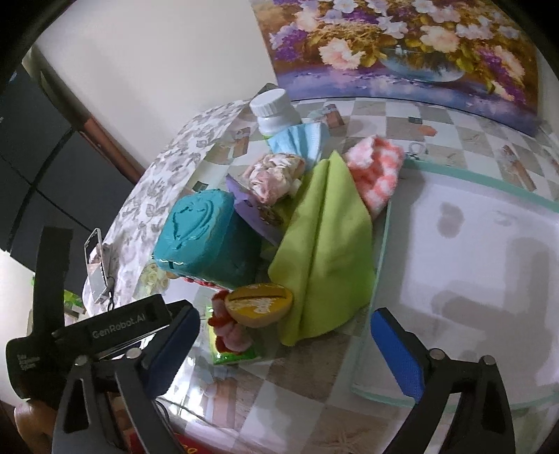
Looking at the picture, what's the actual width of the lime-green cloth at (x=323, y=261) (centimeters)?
8.4 cm.
